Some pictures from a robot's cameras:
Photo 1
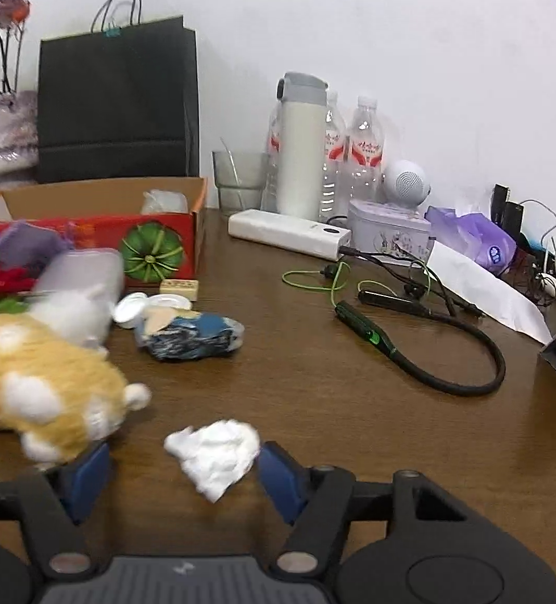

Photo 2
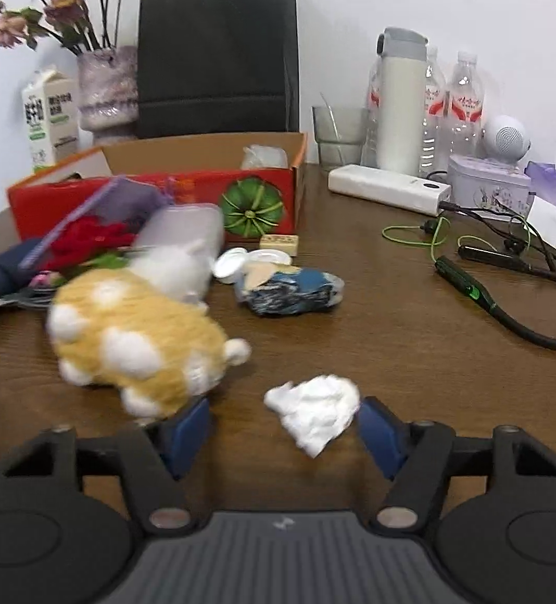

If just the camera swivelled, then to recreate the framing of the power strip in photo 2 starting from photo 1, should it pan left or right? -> left
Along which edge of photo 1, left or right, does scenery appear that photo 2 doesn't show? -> right
